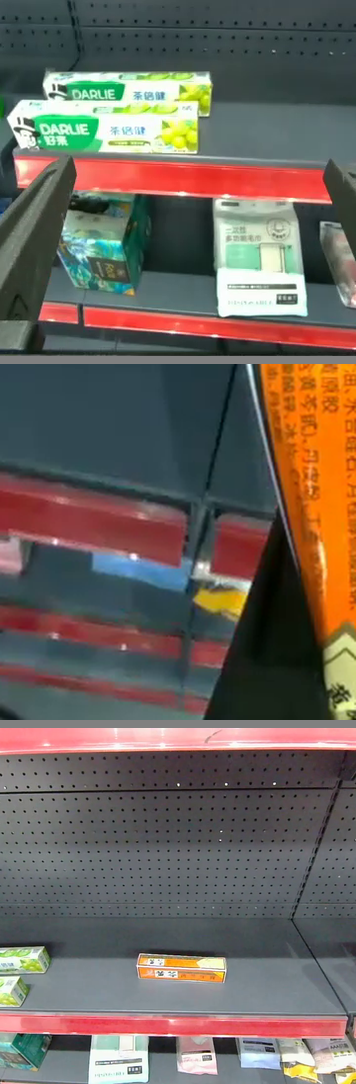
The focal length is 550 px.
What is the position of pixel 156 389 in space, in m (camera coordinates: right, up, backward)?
(-0.012, 0.089, -0.328)

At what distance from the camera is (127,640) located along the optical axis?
73.1 cm

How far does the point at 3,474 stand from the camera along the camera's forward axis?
31.0cm

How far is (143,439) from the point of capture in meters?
0.315

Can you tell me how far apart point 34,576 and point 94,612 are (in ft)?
0.282

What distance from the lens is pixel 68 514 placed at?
312 mm

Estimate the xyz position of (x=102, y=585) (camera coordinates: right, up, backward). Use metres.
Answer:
(-0.091, -0.055, -0.725)

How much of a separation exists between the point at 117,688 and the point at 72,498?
2.784 ft

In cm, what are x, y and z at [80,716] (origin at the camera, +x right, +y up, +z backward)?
(-18.6, -34.6, -116.9)

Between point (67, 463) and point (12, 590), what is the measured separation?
0.450 meters

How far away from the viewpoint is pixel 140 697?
3.572 feet

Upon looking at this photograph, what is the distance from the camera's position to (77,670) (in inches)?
43.34

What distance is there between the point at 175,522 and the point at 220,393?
0.087m

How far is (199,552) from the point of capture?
31.5cm

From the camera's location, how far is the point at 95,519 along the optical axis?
311mm

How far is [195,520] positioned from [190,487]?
0.73 inches

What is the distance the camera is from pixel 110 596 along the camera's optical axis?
721 mm

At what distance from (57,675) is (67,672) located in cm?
1.9
